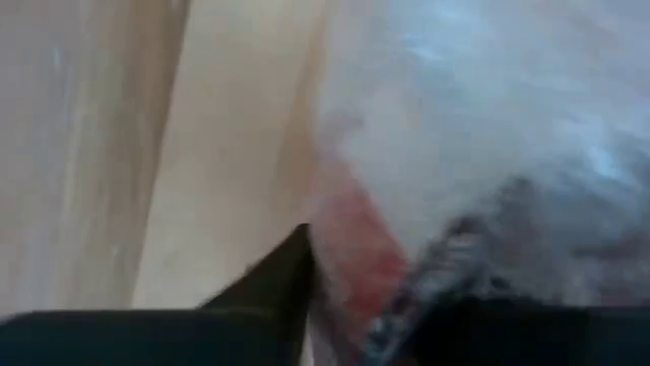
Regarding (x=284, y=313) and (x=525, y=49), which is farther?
(x=525, y=49)

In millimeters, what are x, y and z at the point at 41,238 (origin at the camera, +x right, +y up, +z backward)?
(-103, -20, -119)

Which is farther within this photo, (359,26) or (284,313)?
(359,26)

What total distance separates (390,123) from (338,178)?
3.0 centimetres

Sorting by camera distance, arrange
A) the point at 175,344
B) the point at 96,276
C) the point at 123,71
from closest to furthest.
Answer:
the point at 175,344 → the point at 123,71 → the point at 96,276

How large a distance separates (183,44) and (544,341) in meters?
0.121

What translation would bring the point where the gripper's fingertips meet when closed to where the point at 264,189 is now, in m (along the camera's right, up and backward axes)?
(-0.035, 0.016, -0.023)

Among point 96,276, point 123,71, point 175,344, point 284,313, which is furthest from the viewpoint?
point 96,276

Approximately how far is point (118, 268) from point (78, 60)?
7.7cm

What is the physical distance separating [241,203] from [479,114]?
104 millimetres

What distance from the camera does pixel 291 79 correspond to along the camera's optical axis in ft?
0.395

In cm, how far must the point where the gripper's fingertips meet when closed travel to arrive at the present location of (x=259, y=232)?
4.8

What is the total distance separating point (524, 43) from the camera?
128mm

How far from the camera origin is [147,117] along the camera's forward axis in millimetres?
114

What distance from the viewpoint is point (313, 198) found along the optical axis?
0.443 feet

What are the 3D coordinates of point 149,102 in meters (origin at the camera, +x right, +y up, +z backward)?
(-0.060, 0.028, -0.113)

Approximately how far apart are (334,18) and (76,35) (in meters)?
0.083

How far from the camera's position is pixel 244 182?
0.130 meters

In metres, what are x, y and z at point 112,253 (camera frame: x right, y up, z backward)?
(-0.082, -0.027, -0.127)

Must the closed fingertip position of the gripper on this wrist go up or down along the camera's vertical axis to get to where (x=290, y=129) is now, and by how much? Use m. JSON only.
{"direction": "up", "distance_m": 0.039}

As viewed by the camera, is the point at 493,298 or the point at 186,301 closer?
the point at 493,298

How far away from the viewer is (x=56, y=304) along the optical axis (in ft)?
0.421

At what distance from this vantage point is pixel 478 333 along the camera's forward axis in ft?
0.181

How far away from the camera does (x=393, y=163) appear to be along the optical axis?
0.447 ft

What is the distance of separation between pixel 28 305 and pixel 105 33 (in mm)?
107

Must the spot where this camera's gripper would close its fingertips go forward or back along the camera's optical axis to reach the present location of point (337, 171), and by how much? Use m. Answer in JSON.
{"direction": "forward", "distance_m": 0.025}

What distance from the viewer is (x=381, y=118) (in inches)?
5.20
